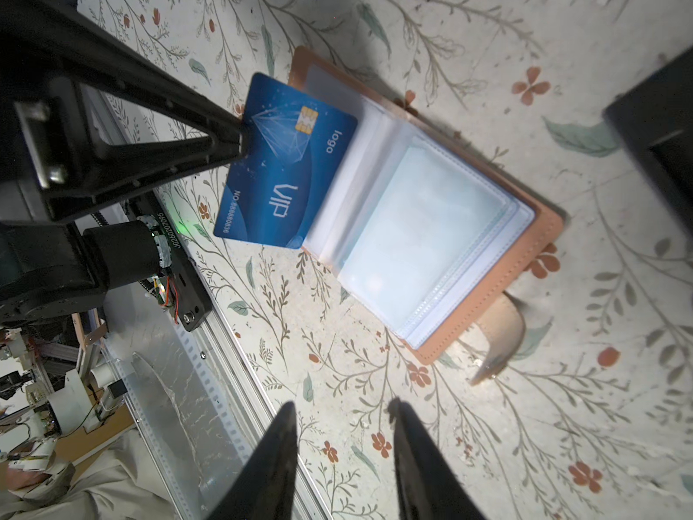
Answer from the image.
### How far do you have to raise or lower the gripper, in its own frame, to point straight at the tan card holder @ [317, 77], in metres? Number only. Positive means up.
0.098

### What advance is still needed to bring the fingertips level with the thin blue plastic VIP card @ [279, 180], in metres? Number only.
0.083

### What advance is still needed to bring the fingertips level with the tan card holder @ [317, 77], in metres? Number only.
0.137

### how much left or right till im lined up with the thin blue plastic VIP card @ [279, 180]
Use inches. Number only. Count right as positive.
-1.4

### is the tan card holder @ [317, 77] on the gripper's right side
No.

